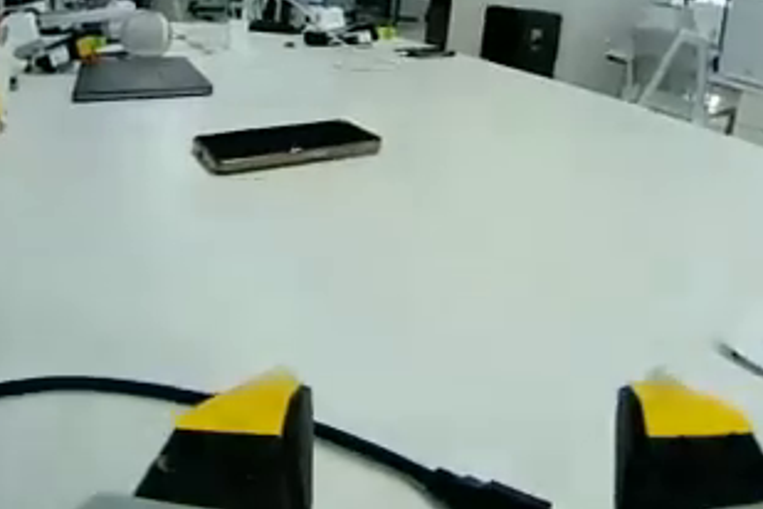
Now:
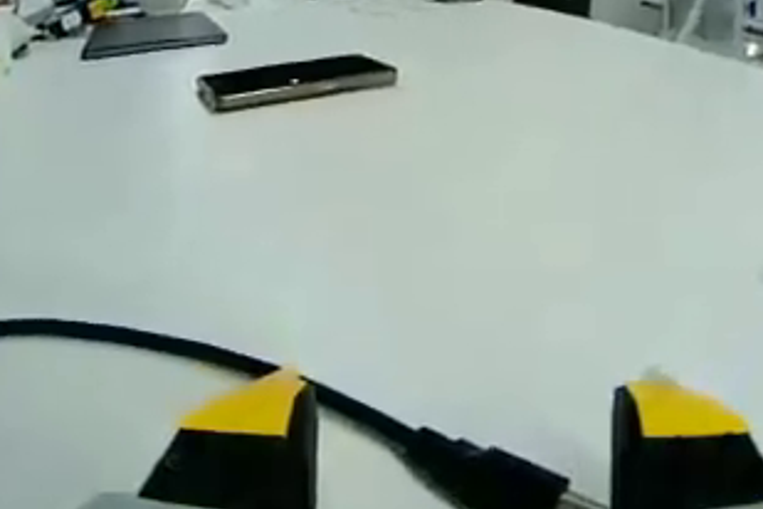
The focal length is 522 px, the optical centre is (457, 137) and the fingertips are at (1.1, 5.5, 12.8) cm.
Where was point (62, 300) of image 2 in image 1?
[82, 355]
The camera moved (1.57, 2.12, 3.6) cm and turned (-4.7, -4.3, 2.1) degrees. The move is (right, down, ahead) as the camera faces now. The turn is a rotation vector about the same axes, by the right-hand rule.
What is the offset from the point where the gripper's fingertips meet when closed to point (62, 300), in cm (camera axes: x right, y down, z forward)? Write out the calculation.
Same point in image 1: (82, 355)
Lens distortion: too large to triangulate
Depth by eye ~ 15.2 cm
Right of the camera ~ -15.3 cm
Down from the camera ~ 6.3 cm
From the fingertips = (right, down, depth) - fingertips = (-15.3, 6.3, 15.2) - (1.1, 5.5, 12.8) = (-16.4, 0.8, 2.4) cm
Between the fingers? no
